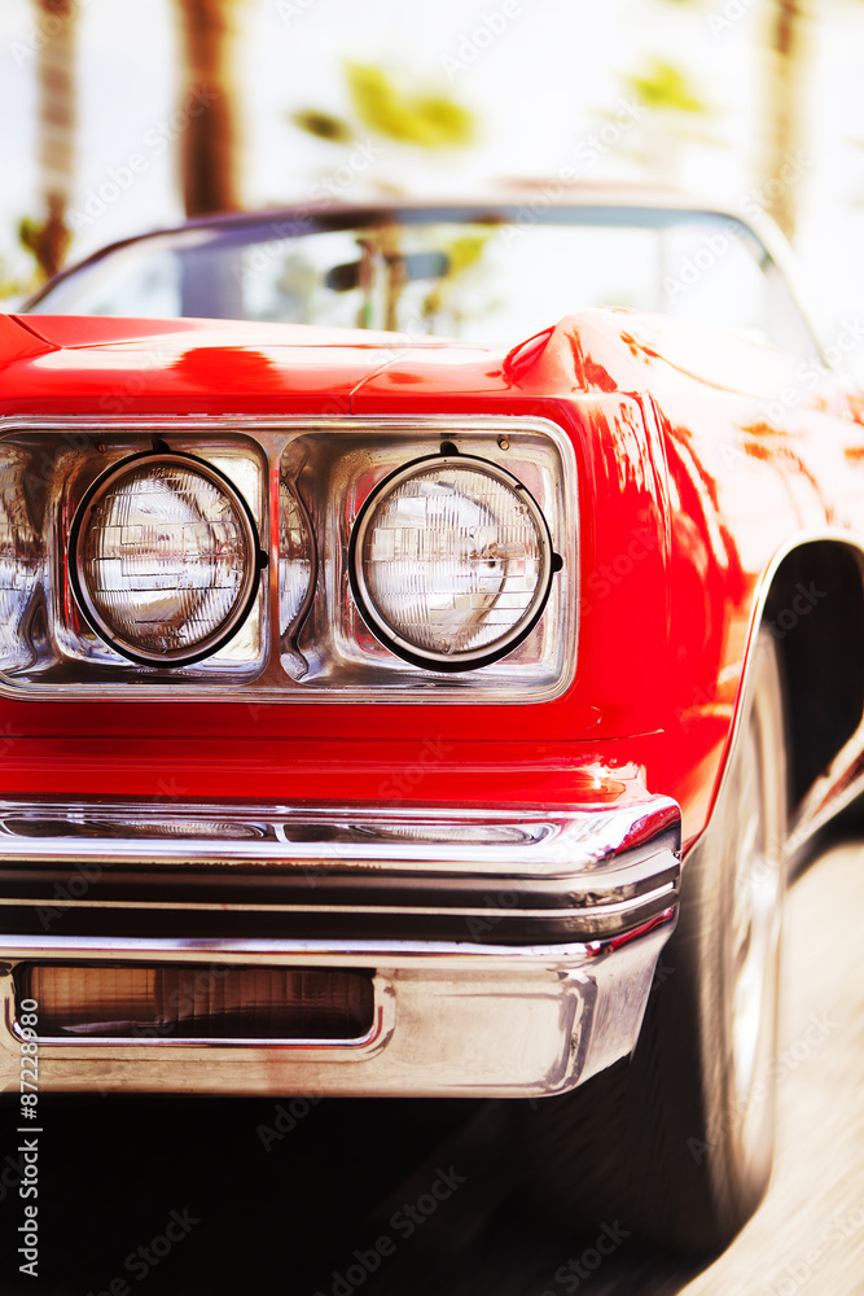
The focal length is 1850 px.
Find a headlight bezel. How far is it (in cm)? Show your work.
Pixel: (368, 599)
Edge pixels: (443, 446), (454, 671)
Span in pixels = sqrt((454 - 443)**2 + (671 - 446)**2) = 225 px
Real span ~ 16.9 cm
Distance from the camera = focal length * real span / span in pixels = 1850 * 16.9 / 225 = 139.0 cm
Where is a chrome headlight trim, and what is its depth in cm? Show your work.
Pixel: (248, 542)
Edge pixels: (139, 454), (191, 661)
Span in pixels = sqrt((191 - 139)**2 + (661 - 454)**2) = 213 px
Real span ~ 16.2 cm
Distance from the camera = focal length * real span / span in pixels = 1850 * 16.2 / 213 = 140.7 cm
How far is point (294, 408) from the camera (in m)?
1.366
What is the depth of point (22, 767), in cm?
137.1
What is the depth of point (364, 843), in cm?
130.4
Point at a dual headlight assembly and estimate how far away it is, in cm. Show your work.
Pixel: (400, 559)
Edge pixels: (70, 555), (560, 563)
Span in pixels = sqrt((560 - 70)**2 + (563 - 555)**2) = 490 px
Real span ~ 37.0 cm
Distance from the camera = focal length * real span / span in pixels = 1850 * 37.0 / 490 = 139.7 cm
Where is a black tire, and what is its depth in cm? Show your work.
Pixel: (692, 1033)
Edge pixels: (635, 1240), (770, 639)
Span in pixels = sqrt((770 - 635)**2 + (1240 - 639)**2) = 616 px
Real span ~ 52.0 cm
Distance from the camera = focal length * real span / span in pixels = 1850 * 52.0 / 616 = 156.2 cm
